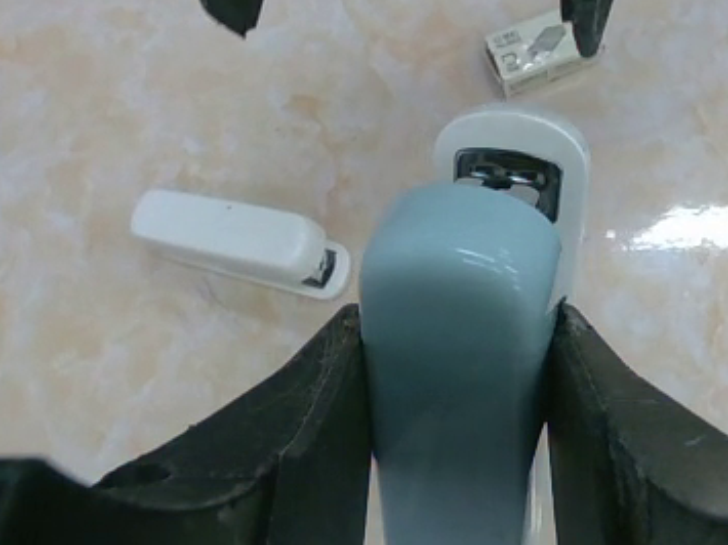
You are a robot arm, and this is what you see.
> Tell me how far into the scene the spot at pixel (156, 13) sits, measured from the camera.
Approximately 482 millimeters
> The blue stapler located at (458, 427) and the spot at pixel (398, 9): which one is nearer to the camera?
The blue stapler located at (458, 427)
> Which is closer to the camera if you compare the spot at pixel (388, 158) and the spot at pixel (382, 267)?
The spot at pixel (382, 267)
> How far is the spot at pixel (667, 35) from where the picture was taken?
Approximately 398 millimeters
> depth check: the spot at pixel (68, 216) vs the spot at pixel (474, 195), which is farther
The spot at pixel (68, 216)
